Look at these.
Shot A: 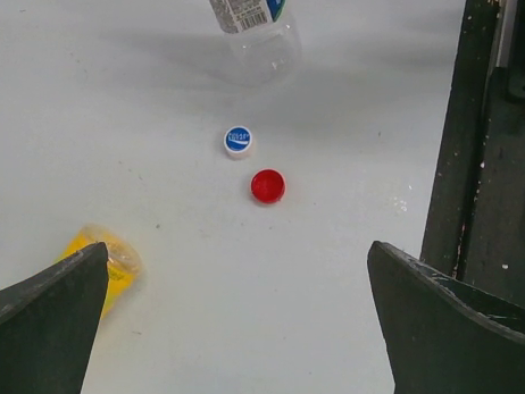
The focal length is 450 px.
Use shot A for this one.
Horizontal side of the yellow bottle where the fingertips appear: right
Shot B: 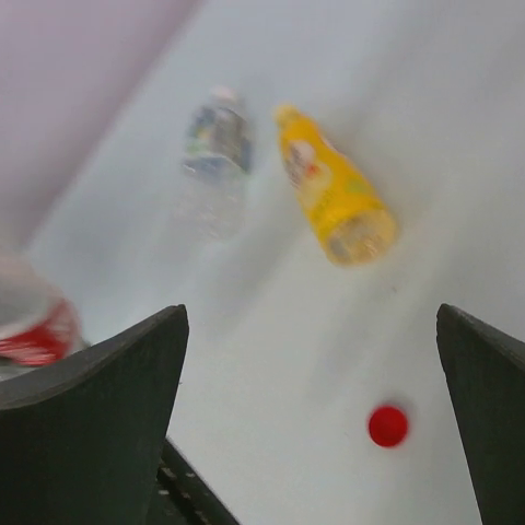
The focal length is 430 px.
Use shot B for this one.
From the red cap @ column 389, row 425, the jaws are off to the left as seen in the photo.
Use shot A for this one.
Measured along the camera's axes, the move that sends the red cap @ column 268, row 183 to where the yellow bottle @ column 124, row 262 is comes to 13.5 centimeters left, 7.4 centimeters down and 1.4 centimeters back.
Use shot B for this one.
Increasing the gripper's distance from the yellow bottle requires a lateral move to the left.
